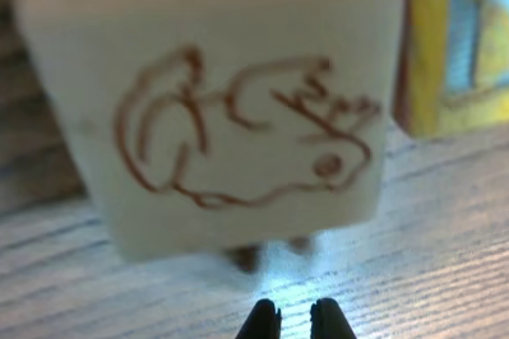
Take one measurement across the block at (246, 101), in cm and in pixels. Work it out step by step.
True size ~ 3.1 cm
Edges: (52, 101), (389, 101)
Apparent size = 389 - 52 = 337 px
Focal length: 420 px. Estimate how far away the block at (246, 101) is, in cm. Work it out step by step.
Depth = focal length * true size / apparent size = 420 * 3.1 / 337 = 3.9 cm
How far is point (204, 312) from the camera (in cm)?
10.3
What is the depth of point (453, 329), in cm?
13.5
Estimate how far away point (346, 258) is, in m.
0.10
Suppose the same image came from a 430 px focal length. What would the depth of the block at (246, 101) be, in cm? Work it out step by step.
Depth = focal length * true size / apparent size = 430 * 3.1 / 337 = 4.0 cm
